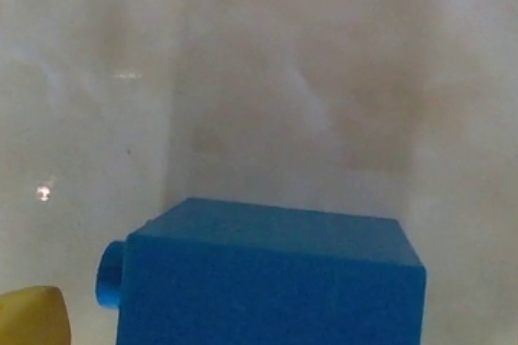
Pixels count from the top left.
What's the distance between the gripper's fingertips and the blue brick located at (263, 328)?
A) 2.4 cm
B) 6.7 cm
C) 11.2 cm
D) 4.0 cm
A
